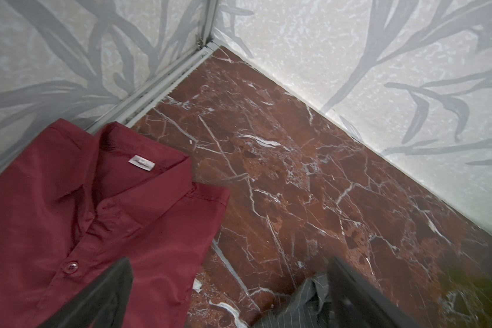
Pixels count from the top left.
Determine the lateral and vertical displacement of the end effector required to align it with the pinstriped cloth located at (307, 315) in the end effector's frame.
Move the gripper 4.6in right and 9.4in down.
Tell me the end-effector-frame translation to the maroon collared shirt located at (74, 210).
Shift 7.4in left, 3.0in down and 5.2in forward.
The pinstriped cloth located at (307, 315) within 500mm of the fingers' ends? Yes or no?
yes
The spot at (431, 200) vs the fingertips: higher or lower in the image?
The spot at (431, 200) is higher in the image.
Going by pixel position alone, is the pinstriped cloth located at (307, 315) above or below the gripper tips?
In the camera image, the pinstriped cloth located at (307, 315) is below the gripper tips.
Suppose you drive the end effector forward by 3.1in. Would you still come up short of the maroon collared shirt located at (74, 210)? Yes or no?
yes
